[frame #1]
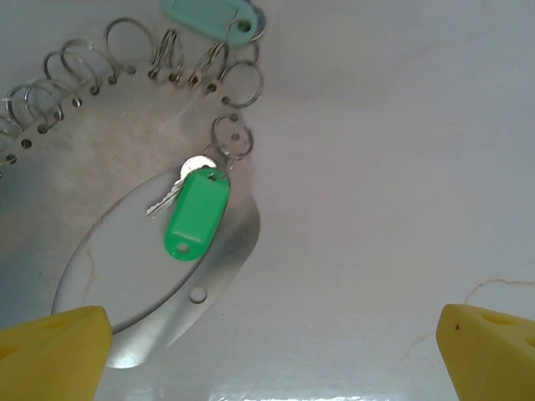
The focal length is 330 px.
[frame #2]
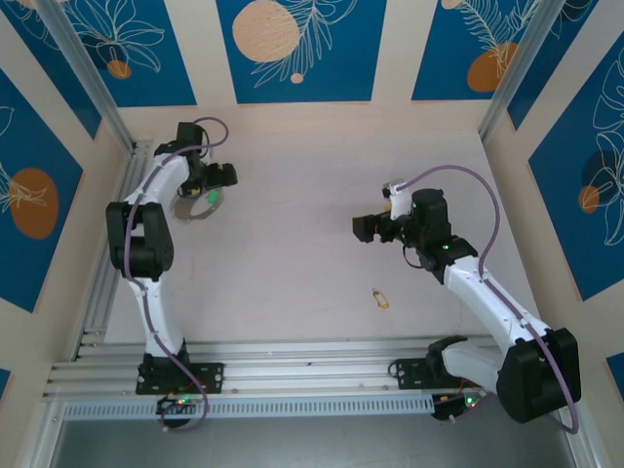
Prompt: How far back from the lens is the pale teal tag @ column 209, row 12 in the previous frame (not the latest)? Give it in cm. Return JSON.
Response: {"value_cm": 15.8}

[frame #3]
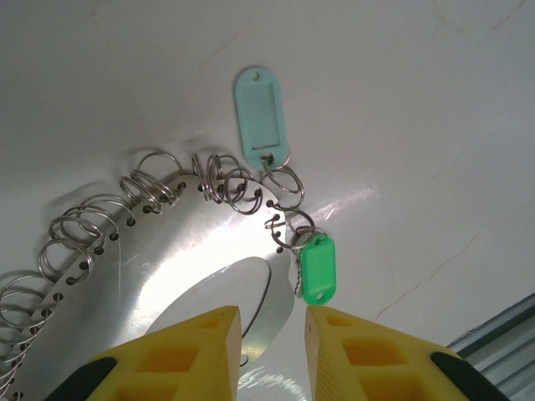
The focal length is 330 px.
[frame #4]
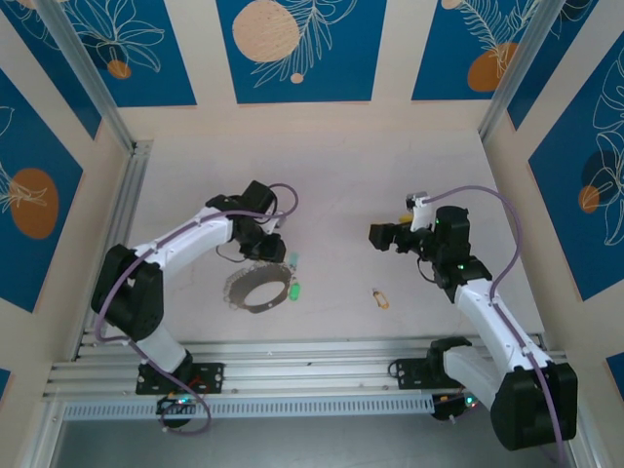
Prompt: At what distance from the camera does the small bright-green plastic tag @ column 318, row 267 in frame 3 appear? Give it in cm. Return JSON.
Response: {"value_cm": 19.0}

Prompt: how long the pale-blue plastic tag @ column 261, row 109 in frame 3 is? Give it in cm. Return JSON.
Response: {"value_cm": 4.1}

